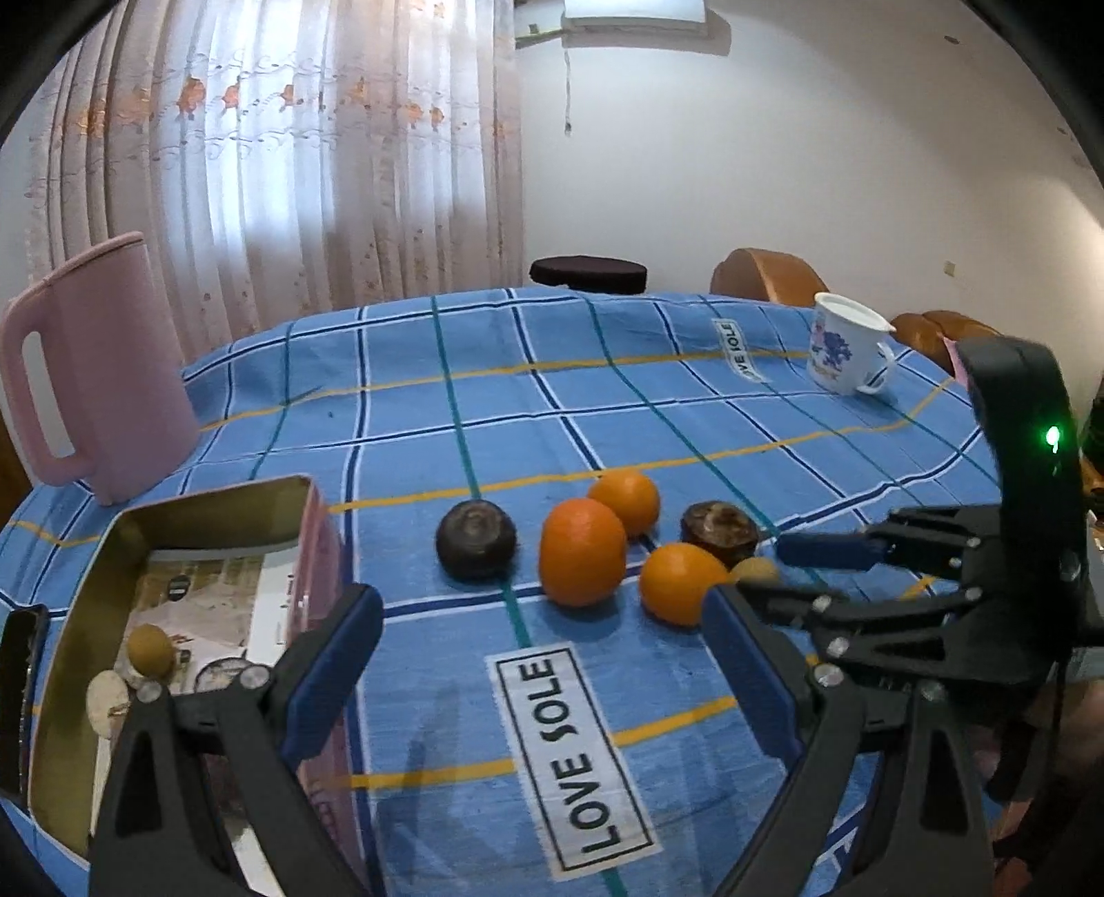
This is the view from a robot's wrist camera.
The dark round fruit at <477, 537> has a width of 3.8 centimetres.
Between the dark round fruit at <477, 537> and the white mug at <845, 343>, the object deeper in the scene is the white mug.
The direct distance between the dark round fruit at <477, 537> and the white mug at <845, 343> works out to 42.6 centimetres.
